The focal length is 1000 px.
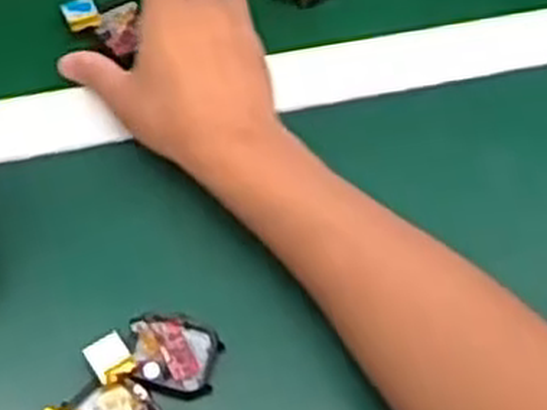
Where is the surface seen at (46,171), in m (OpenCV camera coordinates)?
(-0.123, -0.018, 0.534)

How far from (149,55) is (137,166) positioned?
6.1 cm

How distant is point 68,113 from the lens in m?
0.559

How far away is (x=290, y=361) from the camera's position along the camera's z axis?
1.644 feet

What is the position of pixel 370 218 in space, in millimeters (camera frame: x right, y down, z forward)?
(46, 6, 483)

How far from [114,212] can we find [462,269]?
183 mm

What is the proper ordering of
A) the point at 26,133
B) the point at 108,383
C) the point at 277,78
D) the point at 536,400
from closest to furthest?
1. the point at 536,400
2. the point at 108,383
3. the point at 26,133
4. the point at 277,78

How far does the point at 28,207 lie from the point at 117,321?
0.080 meters

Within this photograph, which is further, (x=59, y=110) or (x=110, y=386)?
(x=59, y=110)

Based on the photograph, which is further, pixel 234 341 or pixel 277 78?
pixel 277 78

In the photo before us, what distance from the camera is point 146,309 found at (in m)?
0.508

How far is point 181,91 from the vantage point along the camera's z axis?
1.677 ft

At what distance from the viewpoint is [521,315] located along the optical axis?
449 mm

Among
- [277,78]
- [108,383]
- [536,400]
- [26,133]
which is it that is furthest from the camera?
[277,78]

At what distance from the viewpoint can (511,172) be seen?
0.567 meters

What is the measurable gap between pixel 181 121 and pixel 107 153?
5.3cm

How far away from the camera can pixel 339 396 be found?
1.632ft

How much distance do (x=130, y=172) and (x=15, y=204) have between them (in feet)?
0.209

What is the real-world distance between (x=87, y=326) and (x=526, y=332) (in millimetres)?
212

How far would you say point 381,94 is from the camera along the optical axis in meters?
0.599

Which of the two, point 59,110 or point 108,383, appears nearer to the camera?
point 108,383

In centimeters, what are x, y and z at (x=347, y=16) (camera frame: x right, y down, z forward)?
(4.6, -11.7, 62.0)

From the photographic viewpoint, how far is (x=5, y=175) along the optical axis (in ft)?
1.738
